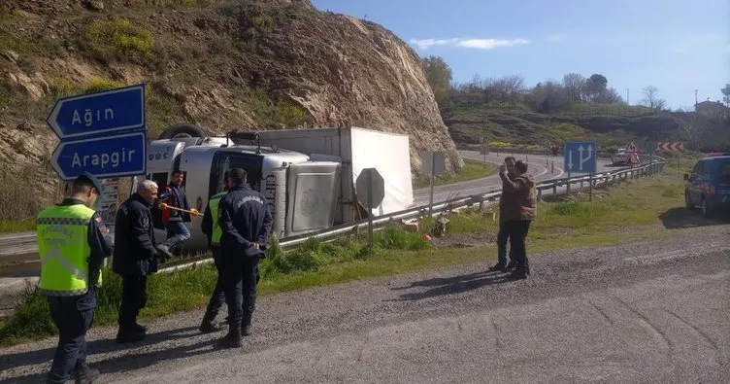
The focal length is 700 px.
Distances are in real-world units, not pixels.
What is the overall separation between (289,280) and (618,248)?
20.3 feet

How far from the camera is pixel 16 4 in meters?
33.9

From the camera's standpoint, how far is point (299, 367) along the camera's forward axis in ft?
20.3

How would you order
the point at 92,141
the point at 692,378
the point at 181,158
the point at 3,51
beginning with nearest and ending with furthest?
the point at 692,378 < the point at 92,141 < the point at 181,158 < the point at 3,51

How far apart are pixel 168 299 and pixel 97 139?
7.01ft

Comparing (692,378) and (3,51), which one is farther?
(3,51)

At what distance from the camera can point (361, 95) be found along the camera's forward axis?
134 ft

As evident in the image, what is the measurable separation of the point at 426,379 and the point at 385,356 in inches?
27.5

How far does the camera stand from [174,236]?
10883 millimetres

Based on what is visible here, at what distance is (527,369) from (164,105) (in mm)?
28559

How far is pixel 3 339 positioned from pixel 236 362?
9.23 ft

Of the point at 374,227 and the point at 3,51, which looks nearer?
the point at 374,227

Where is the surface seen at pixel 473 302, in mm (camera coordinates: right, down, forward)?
(1309, 1338, 8469)

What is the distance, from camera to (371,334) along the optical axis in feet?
23.4

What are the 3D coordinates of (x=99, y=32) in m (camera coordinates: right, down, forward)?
(-12.75, -7.64, 33.62)

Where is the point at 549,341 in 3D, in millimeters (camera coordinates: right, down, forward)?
(1792, 1448, 6785)

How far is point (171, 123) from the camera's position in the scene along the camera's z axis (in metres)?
30.8

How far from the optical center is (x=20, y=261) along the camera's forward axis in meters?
14.4

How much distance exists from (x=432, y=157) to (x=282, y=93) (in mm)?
21877

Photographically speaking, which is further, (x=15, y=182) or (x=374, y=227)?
(x=15, y=182)

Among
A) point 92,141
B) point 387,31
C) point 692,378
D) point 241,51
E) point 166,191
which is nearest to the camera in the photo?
point 692,378

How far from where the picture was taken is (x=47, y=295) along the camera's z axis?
5641mm

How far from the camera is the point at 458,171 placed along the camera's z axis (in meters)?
45.6
